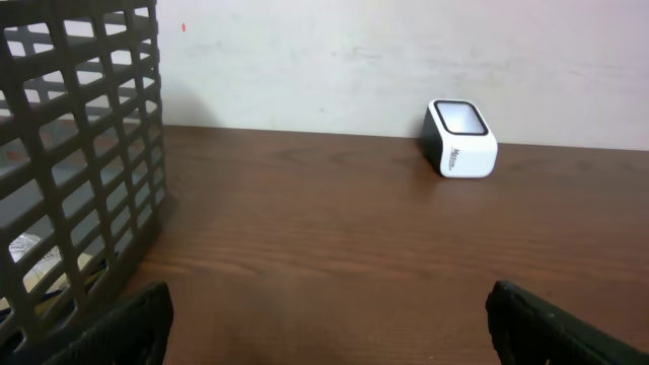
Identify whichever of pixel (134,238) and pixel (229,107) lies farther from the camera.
Pixel (229,107).
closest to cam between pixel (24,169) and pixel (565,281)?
Pixel (24,169).
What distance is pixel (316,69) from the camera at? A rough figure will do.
About 56 centimeters.
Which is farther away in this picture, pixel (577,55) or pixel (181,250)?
Pixel (577,55).
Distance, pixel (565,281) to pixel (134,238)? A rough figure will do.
About 42 centimeters.
